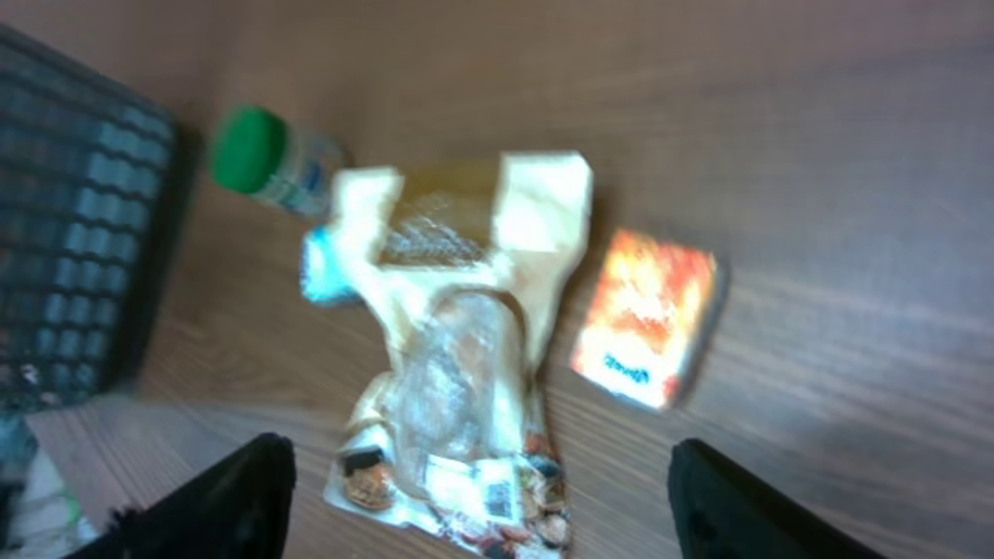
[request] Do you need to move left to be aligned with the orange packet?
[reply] No
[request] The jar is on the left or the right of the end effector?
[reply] Left
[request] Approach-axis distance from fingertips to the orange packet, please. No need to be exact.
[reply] 6 inches
